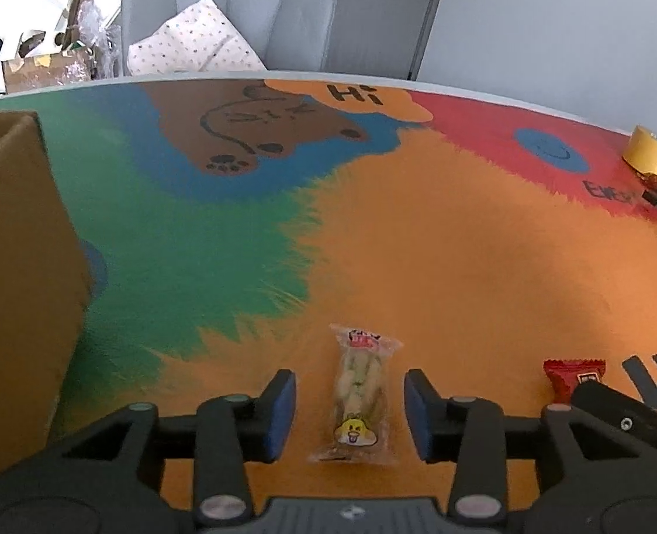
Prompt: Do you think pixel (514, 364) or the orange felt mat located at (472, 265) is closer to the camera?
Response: Pixel (514, 364)

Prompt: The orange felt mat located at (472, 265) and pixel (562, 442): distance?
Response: 7.3 inches

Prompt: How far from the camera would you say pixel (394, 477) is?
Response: 6.0 inches

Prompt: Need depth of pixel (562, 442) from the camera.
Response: 2.9 inches

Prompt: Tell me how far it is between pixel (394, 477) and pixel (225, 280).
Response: 4.8 inches

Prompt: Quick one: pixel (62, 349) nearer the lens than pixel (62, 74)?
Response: Yes

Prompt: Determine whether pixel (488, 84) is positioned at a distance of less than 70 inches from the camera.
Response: Yes

